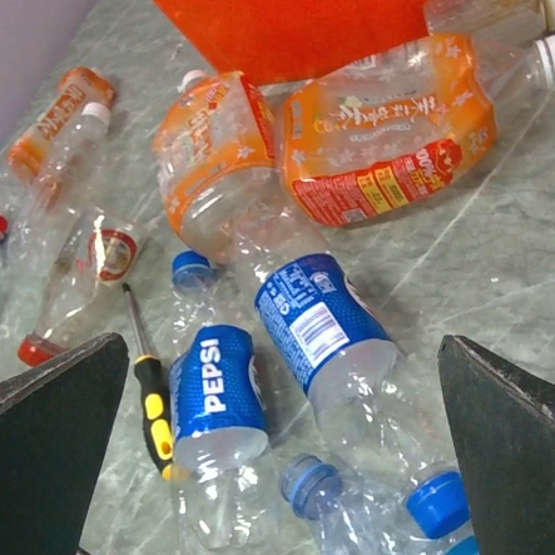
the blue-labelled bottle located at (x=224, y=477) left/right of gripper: left
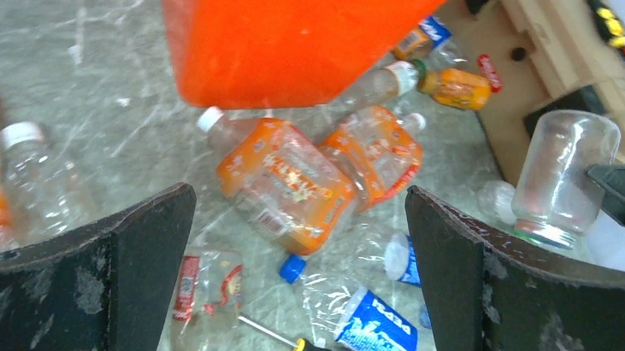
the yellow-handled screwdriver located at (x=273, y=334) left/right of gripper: left
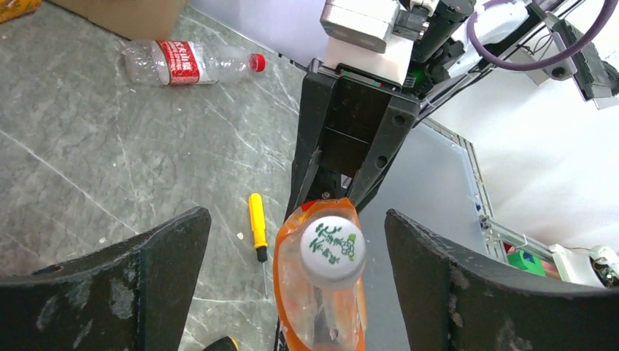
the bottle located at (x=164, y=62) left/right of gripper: left
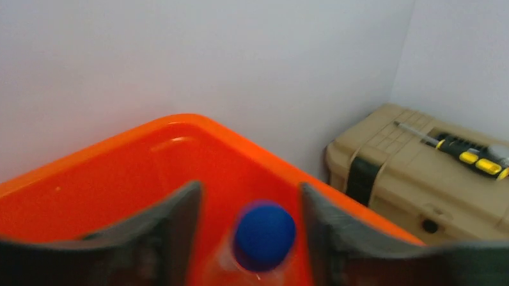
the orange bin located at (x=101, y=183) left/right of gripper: left
